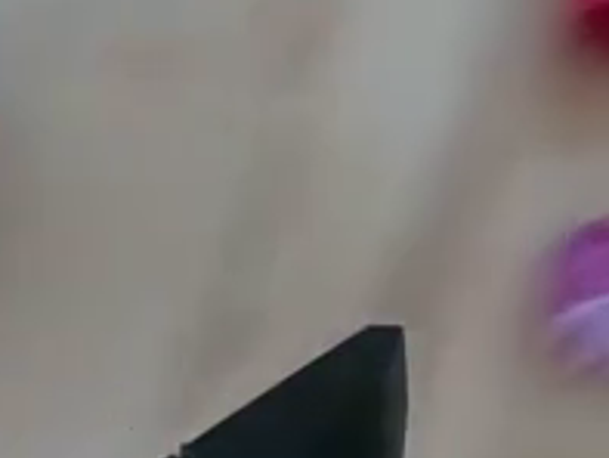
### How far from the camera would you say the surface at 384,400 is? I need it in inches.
I'd estimate 3.7 inches.

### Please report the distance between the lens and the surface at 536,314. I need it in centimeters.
Roughly 33.0 centimeters.

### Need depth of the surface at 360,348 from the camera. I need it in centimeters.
It's 10.2 centimeters away.

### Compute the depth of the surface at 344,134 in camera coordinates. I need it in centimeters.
35.6 centimeters, roughly.

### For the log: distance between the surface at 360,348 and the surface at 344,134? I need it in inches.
About 10.1 inches, straight-line.

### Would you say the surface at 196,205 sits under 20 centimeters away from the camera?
no

